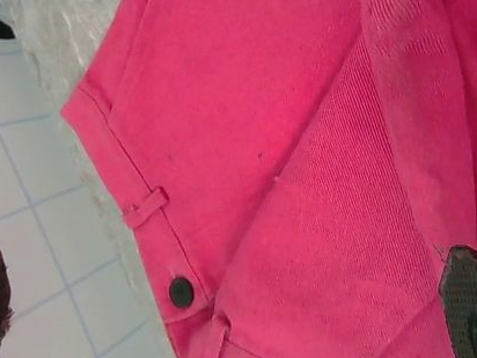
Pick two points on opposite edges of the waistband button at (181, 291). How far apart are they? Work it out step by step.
Real span ≈ 2.1 cm
Opposite edges: (181, 277), (181, 308)
Span in the image = 308 - 277 = 31 px
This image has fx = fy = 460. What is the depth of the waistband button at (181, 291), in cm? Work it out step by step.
Depth = focal length × real span / span in the image = 460 × 2.1 / 31 = 31.2 cm
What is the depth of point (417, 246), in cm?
20.3
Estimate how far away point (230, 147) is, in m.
0.270
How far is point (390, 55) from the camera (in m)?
0.139
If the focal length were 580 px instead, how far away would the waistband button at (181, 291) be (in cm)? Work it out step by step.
Depth = focal length × real span / span in the image = 580 × 2.1 / 31 = 39.3 cm
